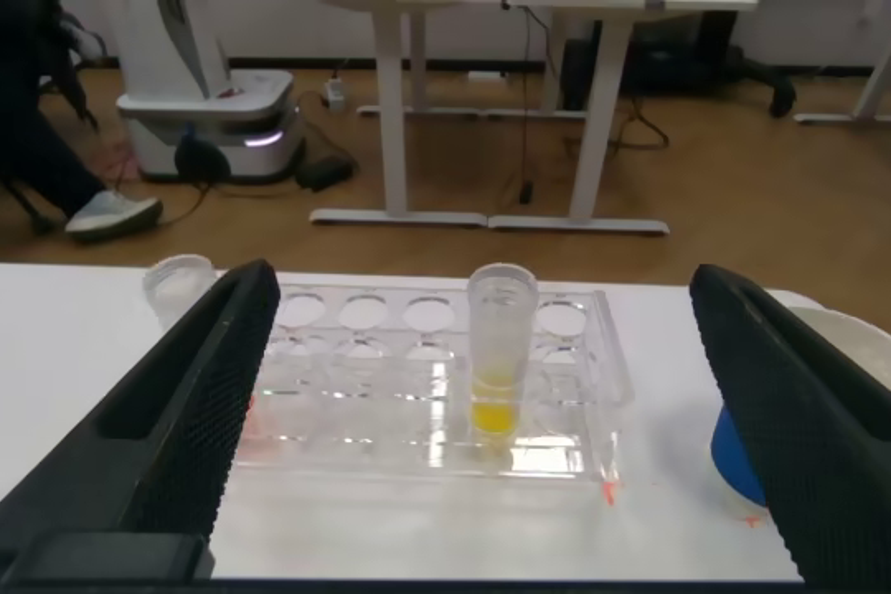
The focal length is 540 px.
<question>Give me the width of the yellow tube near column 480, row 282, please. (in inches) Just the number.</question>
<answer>1.0</answer>
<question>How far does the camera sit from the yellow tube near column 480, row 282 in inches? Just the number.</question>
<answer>9.2</answer>
